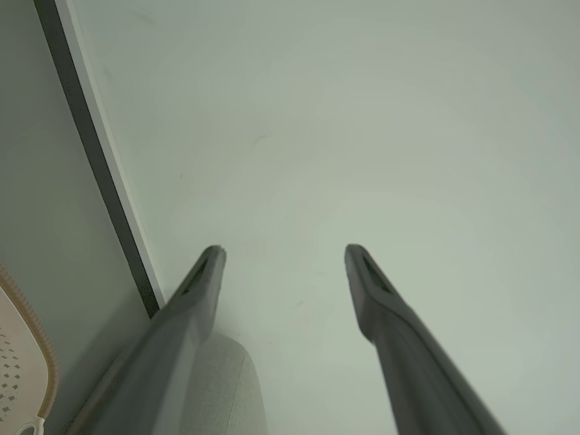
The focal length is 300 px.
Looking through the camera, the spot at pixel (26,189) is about 47.2 centimetres away.
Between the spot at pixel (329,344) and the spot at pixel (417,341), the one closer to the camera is the spot at pixel (417,341).
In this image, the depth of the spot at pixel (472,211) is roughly 60.1 centimetres.
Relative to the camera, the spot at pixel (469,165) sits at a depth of 55.9 centimetres.
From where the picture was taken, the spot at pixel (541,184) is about 56.2 centimetres away.
